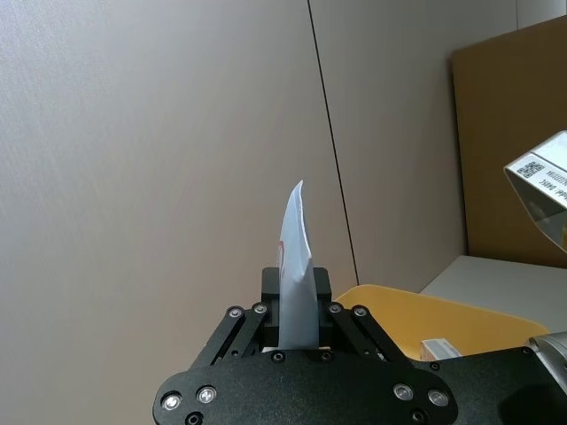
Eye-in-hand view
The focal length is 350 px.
farther one between the spot at 112,369 and the spot at 534,288: spot at 534,288
the spot at 406,143 camera distance (inches): 28
range the spot at 406,143 to the spot at 534,288 (inches): 16
the spot at 102,274 or the spot at 462,159 farther away: spot at 462,159
